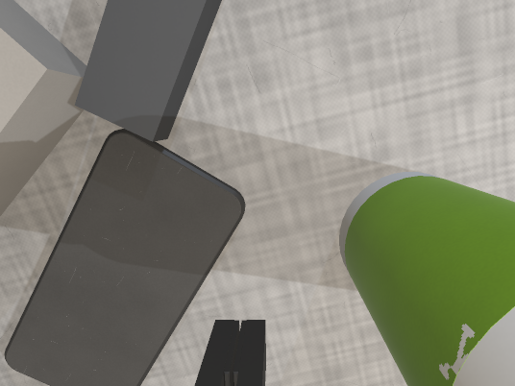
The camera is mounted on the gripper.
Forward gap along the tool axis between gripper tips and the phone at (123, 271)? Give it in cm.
7.3 cm more.
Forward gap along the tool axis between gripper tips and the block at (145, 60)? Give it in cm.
5.7 cm more.
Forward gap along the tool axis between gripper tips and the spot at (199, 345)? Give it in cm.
8.3 cm more.
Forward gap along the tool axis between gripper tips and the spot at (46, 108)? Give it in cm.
5.2 cm more.
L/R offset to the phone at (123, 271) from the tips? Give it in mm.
Close to 65 mm left.
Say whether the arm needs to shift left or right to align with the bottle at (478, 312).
Should be right.
